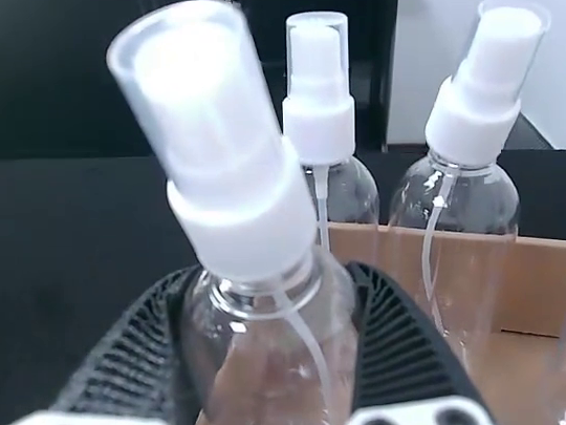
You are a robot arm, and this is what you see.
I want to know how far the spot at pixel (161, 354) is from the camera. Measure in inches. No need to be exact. 4 inches
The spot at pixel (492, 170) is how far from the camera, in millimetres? 154 millimetres
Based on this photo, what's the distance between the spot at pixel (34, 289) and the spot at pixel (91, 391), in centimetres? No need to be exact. 21 centimetres
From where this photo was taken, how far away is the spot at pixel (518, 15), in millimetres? 122 millimetres
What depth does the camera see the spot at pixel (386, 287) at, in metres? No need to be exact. 0.11 metres
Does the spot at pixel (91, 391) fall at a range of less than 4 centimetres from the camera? No
